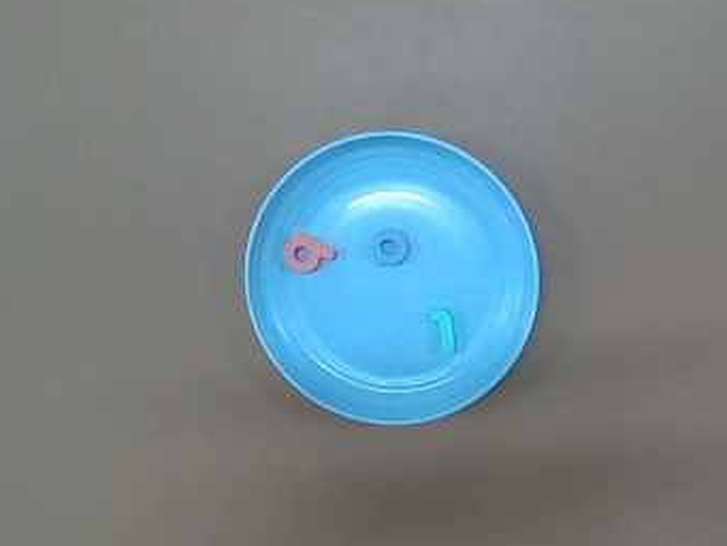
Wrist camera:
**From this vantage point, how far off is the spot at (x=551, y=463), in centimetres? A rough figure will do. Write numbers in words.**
Fifty-eight centimetres

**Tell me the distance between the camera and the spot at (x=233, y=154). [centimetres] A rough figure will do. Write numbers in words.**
Fifty-nine centimetres

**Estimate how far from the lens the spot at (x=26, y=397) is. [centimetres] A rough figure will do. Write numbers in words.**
Sixty-three centimetres

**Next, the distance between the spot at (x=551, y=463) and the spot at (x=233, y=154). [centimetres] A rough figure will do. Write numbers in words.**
Thirty-one centimetres

